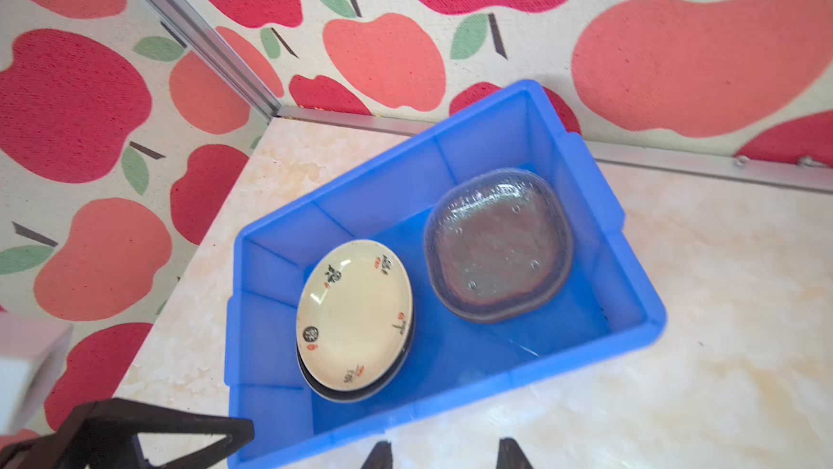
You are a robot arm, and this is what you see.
Which way does the blue plastic bin at (x=442, y=405) need to move relative to the camera to reach the cream plate at (x=354, y=318), farther or closer?
Answer: farther
Is the blue plastic bin at (x=442, y=405) narrower than 500 millimetres or not? (Y/N)
Answer: Y
Say whether the blue plastic bin at (x=442, y=405) appears up or down from the cream plate at (x=354, y=318) in the image.
Answer: down
